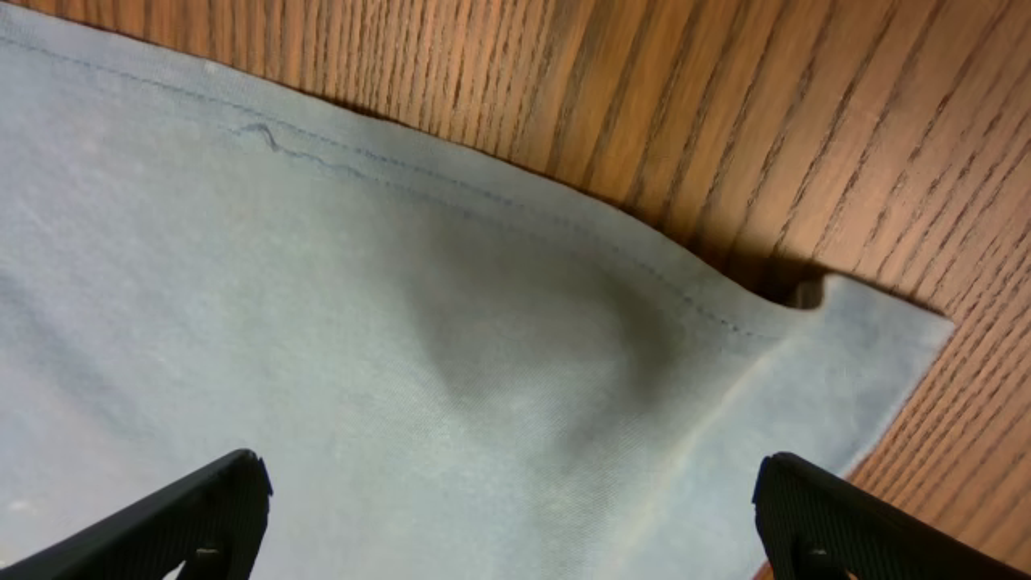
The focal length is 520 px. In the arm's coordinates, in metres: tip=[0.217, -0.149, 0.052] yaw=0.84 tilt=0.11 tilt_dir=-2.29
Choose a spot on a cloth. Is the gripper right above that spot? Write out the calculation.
Cloth: pixel (306, 289)
Where the gripper would land: (534, 319)
Offset right in the picture ~ -0.068 m
Offset up in the picture ~ 0.006 m
Picture right, in the arm's axes = (cos(yaw), sin(yaw)) = (cos(0.84), sin(0.84)) = (0.667, 0.745)
Picture up, in the arm's axes = (-sin(yaw), cos(yaw)) = (-0.745, 0.667)
Move = offset right * picture right + offset up * picture up = -0.068 * (0.667, 0.745) + 0.006 * (-0.745, 0.667) = (-0.050, -0.047) m
Goal = tip + move = (0.217, -0.149) + (-0.050, -0.047) = (0.167, -0.196) m
Length of the move = sqrt((-0.050)**2 + (-0.047)**2) = 0.069 m
Lined up (within 0.02 m)? 0.069 >= 0.02, so no
